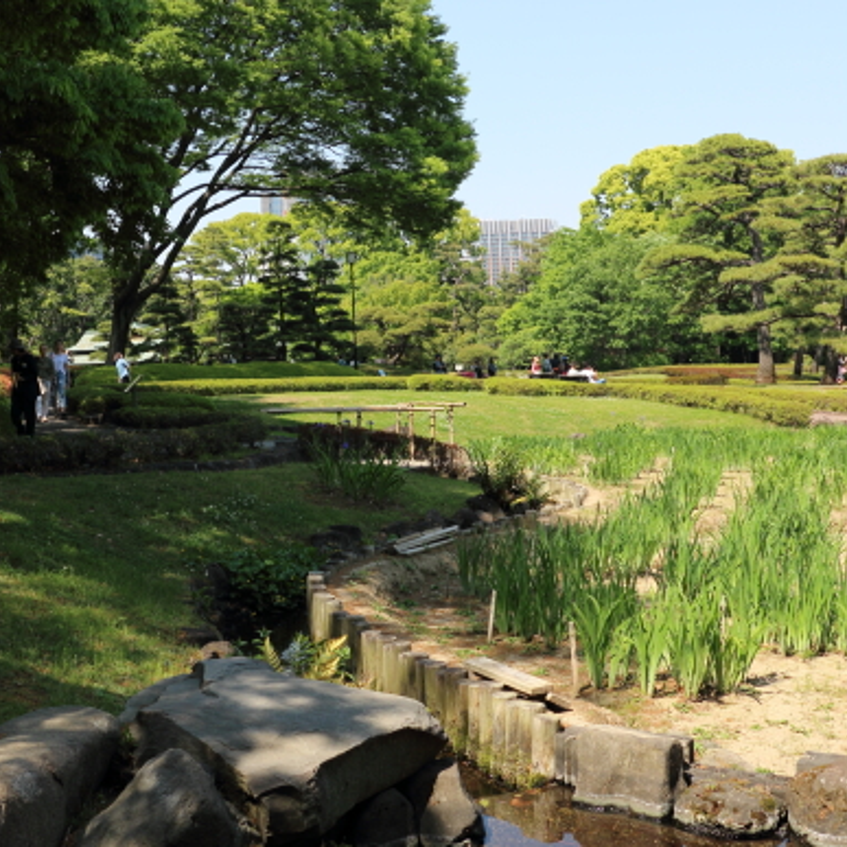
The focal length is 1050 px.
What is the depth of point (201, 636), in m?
7.938
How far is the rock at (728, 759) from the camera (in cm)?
562.1
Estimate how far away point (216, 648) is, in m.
7.467
